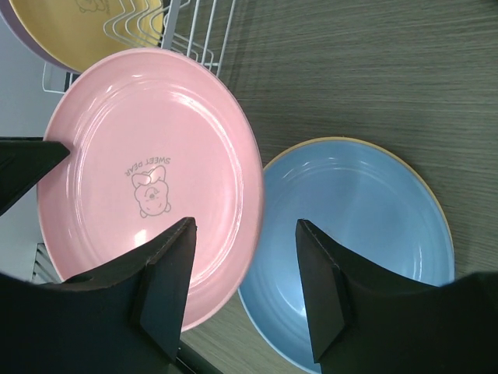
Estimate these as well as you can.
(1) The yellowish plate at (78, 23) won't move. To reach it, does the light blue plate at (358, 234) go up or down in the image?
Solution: Up.
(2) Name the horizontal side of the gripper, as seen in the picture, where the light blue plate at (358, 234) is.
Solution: Right.
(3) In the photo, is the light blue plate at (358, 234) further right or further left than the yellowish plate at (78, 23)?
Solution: Right.
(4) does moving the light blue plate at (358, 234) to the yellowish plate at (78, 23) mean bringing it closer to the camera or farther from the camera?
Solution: Farther.
